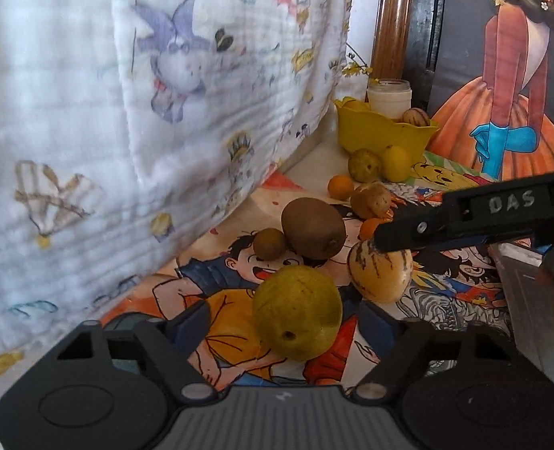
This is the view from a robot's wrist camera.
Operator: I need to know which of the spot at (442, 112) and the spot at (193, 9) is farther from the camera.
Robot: I think the spot at (442, 112).
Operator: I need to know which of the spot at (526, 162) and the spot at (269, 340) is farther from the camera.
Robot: I think the spot at (526, 162).
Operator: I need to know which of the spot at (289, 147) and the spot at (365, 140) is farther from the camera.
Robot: I think the spot at (365, 140).
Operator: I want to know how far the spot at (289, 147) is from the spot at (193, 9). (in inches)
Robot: approx 9.5 in
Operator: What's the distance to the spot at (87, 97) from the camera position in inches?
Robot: About 3.3 in.
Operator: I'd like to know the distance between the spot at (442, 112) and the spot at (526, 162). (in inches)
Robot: The distance is about 13.5 in.
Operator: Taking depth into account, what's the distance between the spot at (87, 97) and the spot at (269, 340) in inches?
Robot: Straight line: 5.6 in.
